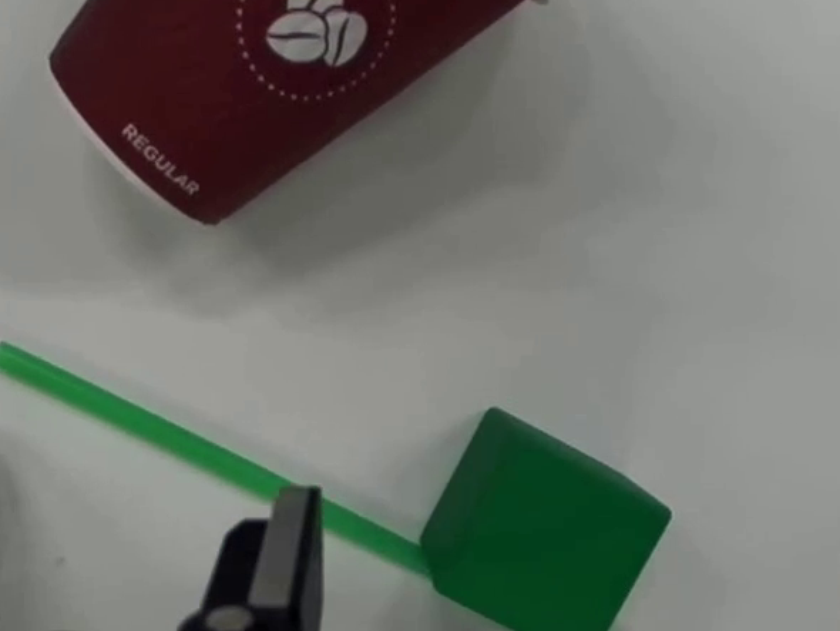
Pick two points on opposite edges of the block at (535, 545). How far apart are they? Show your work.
Real span ≈ 5.1 cm
Edges: (496, 620), (583, 455)
Span in the image = √((583 − 496)² + (620 − 455)²) = 187 px
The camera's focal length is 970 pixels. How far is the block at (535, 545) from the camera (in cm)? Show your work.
Distance from the camera = focal length × real span ÷ span in the image = 970 × 5.1 ÷ 187 = 26.5 cm
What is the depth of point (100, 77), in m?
0.23
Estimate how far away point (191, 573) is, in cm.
31.0
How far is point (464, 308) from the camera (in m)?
0.30
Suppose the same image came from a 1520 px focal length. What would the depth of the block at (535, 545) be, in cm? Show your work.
Distance from the camera = focal length × real span ÷ span in the image = 1520 × 5.1 ÷ 187 = 41.5 cm
